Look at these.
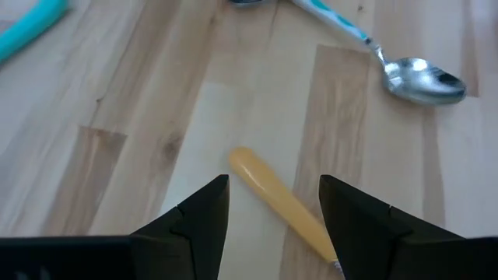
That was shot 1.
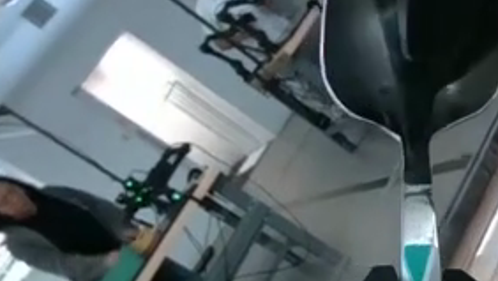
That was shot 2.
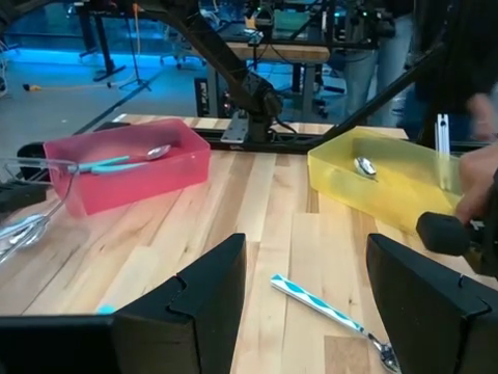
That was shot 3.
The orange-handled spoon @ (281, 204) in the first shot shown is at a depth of 16.9cm.
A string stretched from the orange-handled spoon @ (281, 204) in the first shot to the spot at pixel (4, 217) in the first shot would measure 19.2cm.
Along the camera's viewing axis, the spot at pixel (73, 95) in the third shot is 367.9cm out.
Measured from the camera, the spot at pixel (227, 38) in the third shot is 199.9cm away.
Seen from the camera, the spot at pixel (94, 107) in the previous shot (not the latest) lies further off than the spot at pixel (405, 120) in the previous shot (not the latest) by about 409.3cm.
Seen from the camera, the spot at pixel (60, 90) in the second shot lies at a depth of 420.5cm.
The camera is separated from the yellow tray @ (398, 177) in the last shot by 63.3cm.
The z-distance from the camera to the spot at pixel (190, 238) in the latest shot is 50.1cm.
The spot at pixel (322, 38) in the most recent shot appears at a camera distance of 195.9cm.
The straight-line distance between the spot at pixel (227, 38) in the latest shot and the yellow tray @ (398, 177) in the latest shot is 166.1cm.
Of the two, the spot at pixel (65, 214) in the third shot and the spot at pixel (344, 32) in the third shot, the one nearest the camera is the spot at pixel (65, 214) in the third shot.
